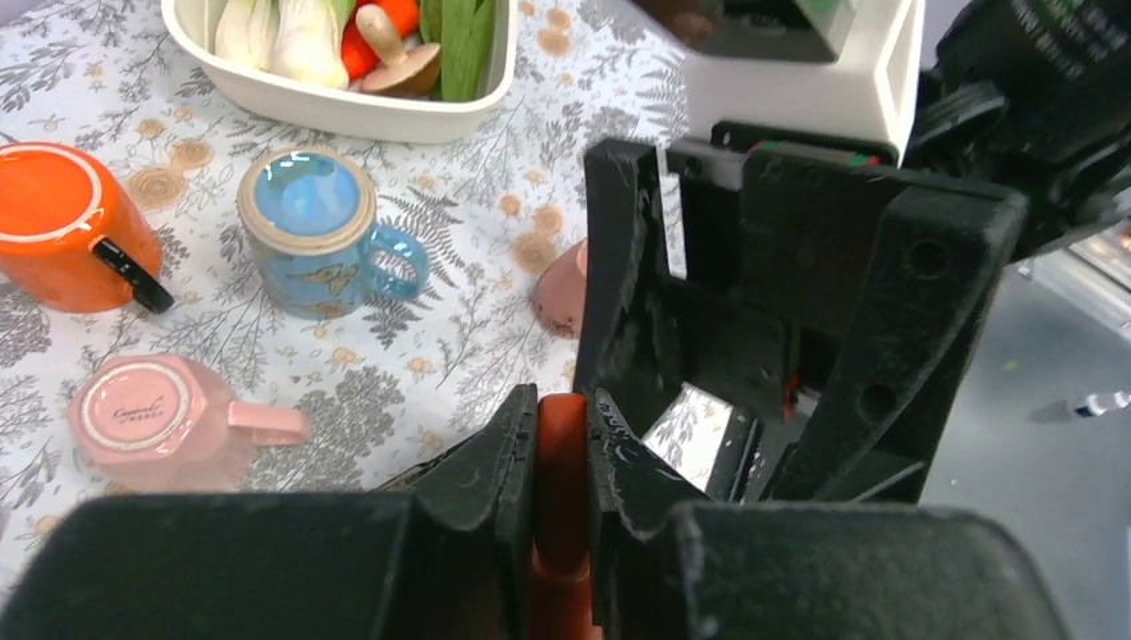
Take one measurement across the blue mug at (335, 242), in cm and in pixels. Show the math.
True size ≈ 12.6 cm
Endpoints: (307, 149), (355, 308)
Size in the image = √((355 − 307)² + (308 − 149)²) = 166 px
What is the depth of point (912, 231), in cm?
11.2
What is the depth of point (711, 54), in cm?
14.7
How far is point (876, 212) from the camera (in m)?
0.128
